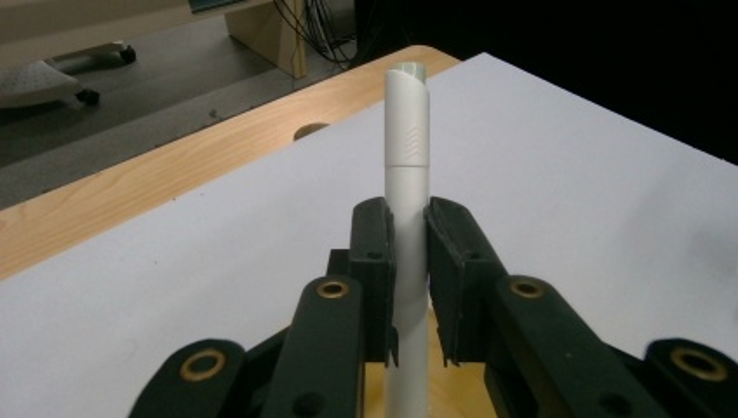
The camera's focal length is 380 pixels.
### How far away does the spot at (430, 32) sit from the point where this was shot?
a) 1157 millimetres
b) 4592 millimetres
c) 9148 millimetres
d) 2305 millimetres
a) 1157 millimetres

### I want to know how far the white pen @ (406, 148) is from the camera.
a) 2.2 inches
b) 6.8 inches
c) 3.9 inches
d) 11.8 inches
c) 3.9 inches

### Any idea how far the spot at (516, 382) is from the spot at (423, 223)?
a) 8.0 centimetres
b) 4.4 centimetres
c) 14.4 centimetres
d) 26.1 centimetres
b) 4.4 centimetres

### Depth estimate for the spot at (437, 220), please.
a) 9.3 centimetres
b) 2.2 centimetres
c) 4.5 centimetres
a) 9.3 centimetres

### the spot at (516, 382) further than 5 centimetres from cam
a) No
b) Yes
b) Yes

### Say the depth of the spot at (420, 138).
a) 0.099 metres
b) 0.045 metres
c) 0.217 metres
a) 0.099 metres

